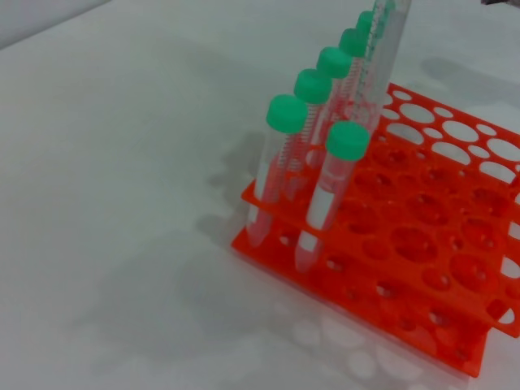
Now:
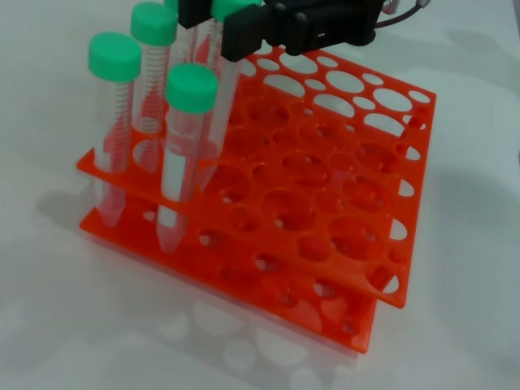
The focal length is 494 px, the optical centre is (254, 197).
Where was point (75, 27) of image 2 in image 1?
[218, 76]
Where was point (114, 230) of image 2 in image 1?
[257, 250]
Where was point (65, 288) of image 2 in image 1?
[220, 293]
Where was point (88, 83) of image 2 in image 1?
[231, 124]
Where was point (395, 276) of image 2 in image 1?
[510, 309]
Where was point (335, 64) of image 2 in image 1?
[451, 115]
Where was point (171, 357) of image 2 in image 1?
[306, 360]
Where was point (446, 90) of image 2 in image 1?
out of view
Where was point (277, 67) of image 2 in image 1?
[398, 117]
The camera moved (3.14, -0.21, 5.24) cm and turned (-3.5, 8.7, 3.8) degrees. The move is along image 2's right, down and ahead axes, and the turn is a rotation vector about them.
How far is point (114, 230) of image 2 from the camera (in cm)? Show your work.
Same point in image 1: (257, 250)
Lens distortion: small
Corrected for the turn = (257, 250) rotated by (3.5, -8.7, -3.8) degrees = (184, 222)
Shift in x = 184 - 114 = 70 px
Pixels from centre = 184 - 254 = -70 px
Depth = (focal length * move right - pixels from centre * move ahead) / shift = (494 * 3.14 - (-70) * 5.24) / 70 = (1551.16 - (-366.8)) / 70 = 1917.96 / 70 = 27.4 cm
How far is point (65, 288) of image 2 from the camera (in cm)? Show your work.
Same point in image 1: (220, 293)
Lens distortion: small
Corrected for the turn = (220, 293) rotated by (3.5, -8.7, -3.8) degrees = (150, 268)
Shift in x = 150 - 65 = 85 px
Pixels from centre = 150 - 254 = -104 px
Depth = (focal length * move right - pixels from centre * move ahead) / shift = (494 * 3.14 - (-104) * 5.24) / 85 = (1551.16 - (-544.96)) / 85 = 2096.12 / 85 = 24.7 cm
